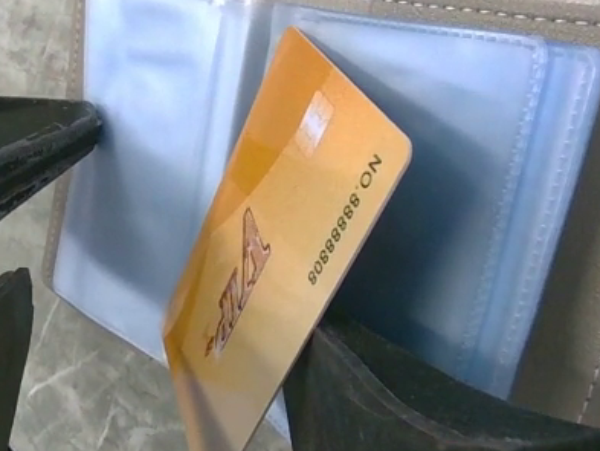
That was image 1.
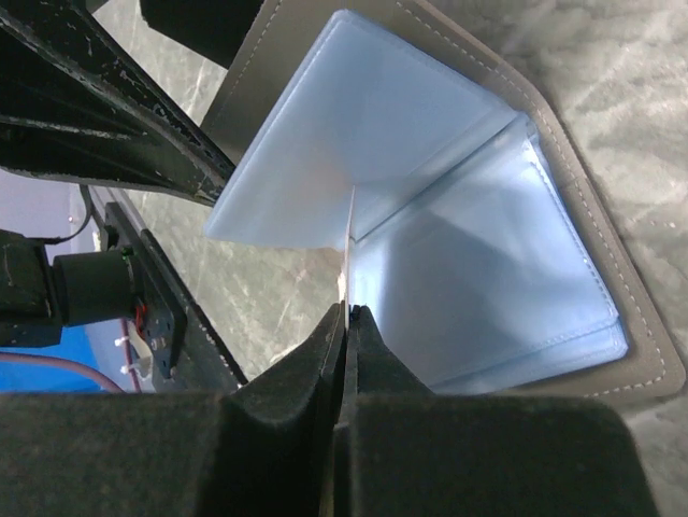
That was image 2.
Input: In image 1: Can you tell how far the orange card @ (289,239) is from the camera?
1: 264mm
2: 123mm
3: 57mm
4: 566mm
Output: 2
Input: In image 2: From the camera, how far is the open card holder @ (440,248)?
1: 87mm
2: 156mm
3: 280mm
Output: 2
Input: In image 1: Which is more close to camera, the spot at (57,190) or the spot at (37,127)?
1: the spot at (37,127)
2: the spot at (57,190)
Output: 1
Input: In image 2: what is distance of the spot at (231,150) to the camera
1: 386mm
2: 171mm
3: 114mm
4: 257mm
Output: 2
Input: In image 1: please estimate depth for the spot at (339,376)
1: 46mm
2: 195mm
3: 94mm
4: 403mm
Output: 3
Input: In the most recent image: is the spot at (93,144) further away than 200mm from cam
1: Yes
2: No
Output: 2
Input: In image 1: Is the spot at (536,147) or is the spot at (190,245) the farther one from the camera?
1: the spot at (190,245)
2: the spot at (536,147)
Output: 1
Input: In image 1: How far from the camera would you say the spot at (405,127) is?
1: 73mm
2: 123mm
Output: 2
